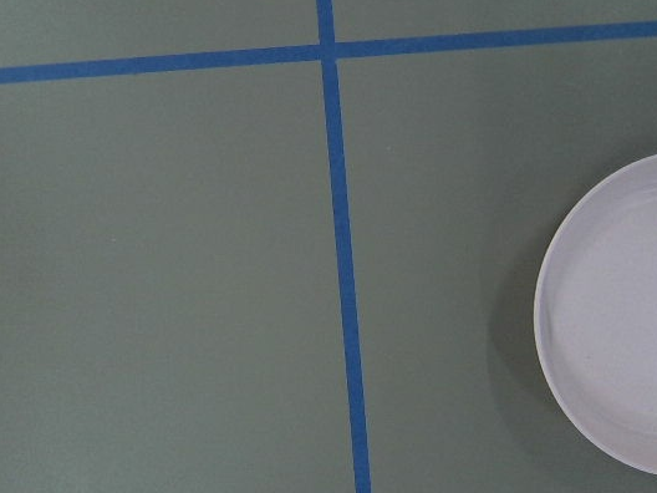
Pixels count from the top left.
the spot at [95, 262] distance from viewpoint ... 367 mm
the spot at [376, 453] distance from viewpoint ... 373 mm
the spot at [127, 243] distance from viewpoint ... 368 mm
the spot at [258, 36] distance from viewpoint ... 373 mm
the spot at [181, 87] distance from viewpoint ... 371 mm
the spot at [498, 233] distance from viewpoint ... 378 mm
